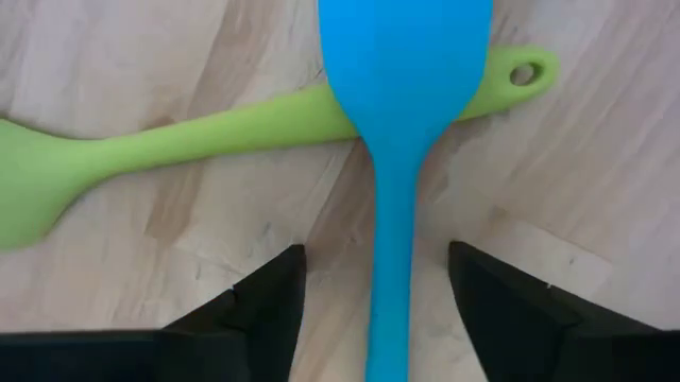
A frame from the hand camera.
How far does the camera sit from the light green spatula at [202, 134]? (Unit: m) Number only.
0.089
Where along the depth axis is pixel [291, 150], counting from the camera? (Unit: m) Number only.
0.093
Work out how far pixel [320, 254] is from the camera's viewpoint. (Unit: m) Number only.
0.101
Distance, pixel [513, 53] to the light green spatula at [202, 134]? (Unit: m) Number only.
0.080
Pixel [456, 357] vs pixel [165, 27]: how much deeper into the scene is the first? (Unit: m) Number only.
0.024
